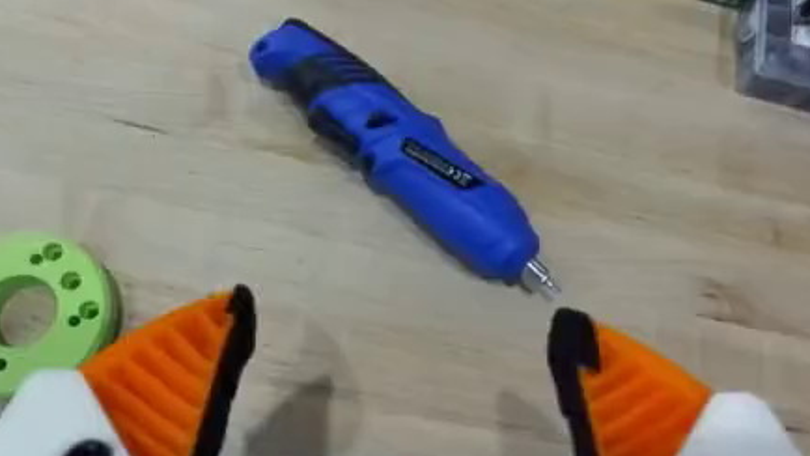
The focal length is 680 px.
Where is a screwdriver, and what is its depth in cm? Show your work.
Position in the image: (392, 139)
Edge pixels: (275, 30), (553, 292)
Size in pixels = √((553 − 275)² + (292 − 30)²) = 382 px
Actual size ≈ 22.4 cm
Depth = focal length × actual size / size in pixels = 680 × 22.4 / 382 = 39.9 cm
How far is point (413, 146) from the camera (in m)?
0.377
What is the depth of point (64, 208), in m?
0.387
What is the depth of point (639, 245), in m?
0.423
